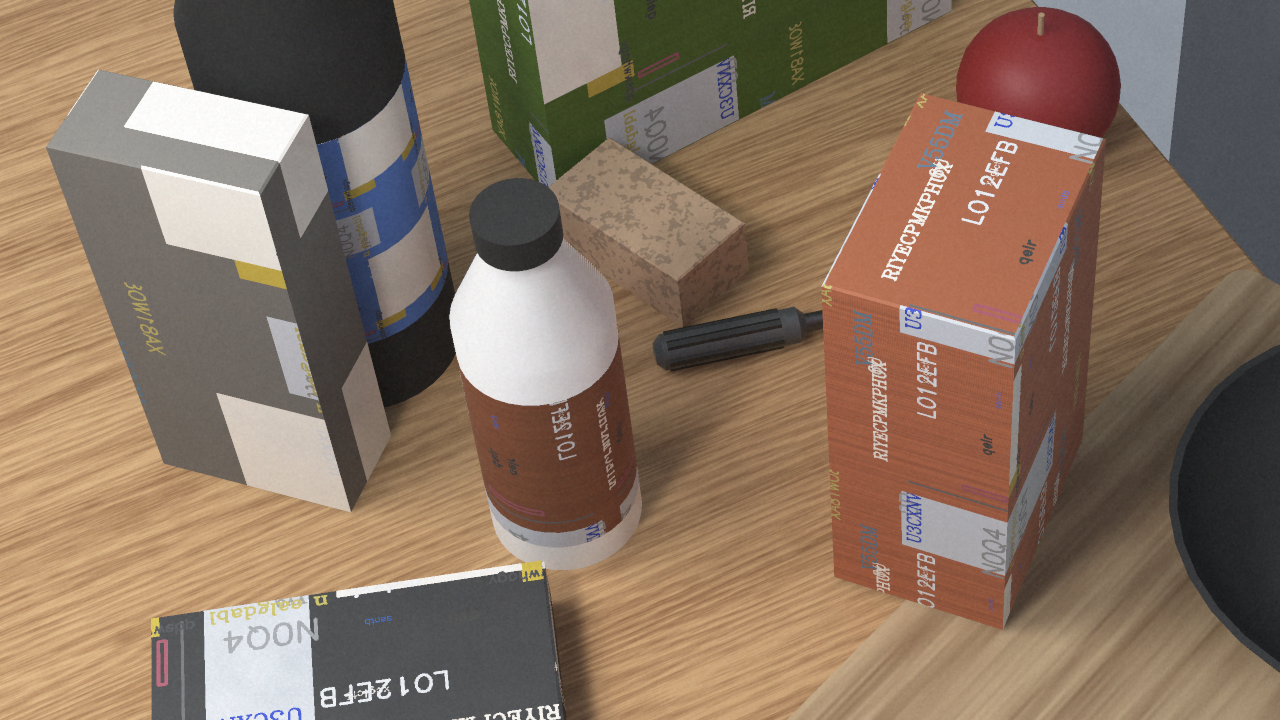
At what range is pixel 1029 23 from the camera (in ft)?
3.46

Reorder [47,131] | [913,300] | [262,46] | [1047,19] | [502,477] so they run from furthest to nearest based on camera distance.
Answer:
1. [47,131]
2. [1047,19]
3. [502,477]
4. [262,46]
5. [913,300]

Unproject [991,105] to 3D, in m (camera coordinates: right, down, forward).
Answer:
(0.141, -0.102, 1.052)

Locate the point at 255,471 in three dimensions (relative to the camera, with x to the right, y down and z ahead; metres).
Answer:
(-0.147, 0.043, 1.007)

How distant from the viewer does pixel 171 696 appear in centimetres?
92.7

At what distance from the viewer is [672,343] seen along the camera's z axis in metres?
1.02

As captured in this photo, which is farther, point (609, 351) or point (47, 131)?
point (47, 131)

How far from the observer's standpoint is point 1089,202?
2.863ft

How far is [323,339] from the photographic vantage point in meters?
0.94

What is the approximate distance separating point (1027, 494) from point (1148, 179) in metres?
0.22

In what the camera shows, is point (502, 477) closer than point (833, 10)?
Yes

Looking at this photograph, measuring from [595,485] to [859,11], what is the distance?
27.8 centimetres

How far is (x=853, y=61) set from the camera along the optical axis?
1136mm

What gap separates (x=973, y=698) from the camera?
36.60 inches

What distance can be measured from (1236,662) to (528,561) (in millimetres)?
260

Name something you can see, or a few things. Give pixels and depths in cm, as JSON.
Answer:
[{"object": "bottle", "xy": [544, 384], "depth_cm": 89.5}]

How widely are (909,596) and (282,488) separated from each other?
0.24 metres

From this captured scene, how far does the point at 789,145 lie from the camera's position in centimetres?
110.8
